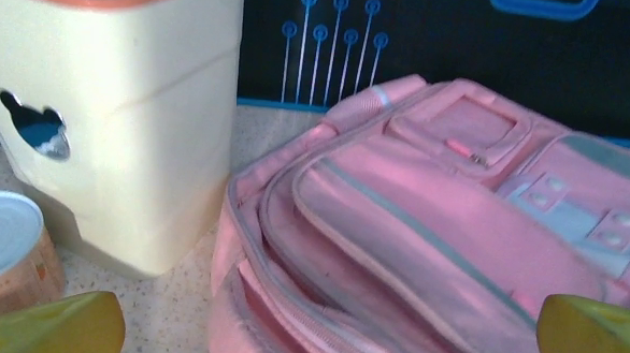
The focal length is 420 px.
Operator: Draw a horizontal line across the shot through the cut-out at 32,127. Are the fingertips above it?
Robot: No.
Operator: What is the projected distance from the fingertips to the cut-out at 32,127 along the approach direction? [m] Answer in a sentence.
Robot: In the pointing direction, the distance still to close between the jaws and the cut-out at 32,127 is 0.148 m.
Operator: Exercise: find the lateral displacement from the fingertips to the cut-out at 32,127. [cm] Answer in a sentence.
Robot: The left/right displacement of the cut-out at 32,127 relative to the tool tip is 16.8 cm to the left.
